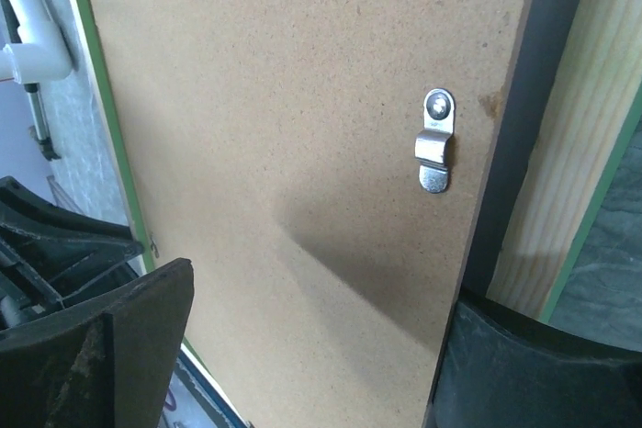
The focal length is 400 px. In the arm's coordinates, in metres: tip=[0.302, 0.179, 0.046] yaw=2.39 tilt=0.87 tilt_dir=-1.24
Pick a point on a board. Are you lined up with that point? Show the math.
Board: pixel (287, 138)
Where the gripper would land if lowered vertically: (321, 257)
Gap right in the picture ≈ -0.019 m
Gap up in the picture ≈ 0.044 m
Picture right, in the arm's axes = (cos(yaw), sin(yaw)) = (cos(2.39), sin(2.39)) = (-0.731, 0.683)
Picture up, in the arm's axes = (-sin(yaw), cos(yaw)) = (-0.683, -0.731)
Move = gap right * picture right + gap up * picture up = -0.019 * (-0.731, 0.683) + 0.044 * (-0.683, -0.731) = (-0.016, -0.045) m
Goal = tip + move = (0.302, 0.179) + (-0.016, -0.045) = (0.286, 0.134) m
Length of the move = sqrt((-0.016)^2 + (-0.045)^2) = 0.048 m
Lined up (within 0.02 m)? 0.048 >= 0.02, so no
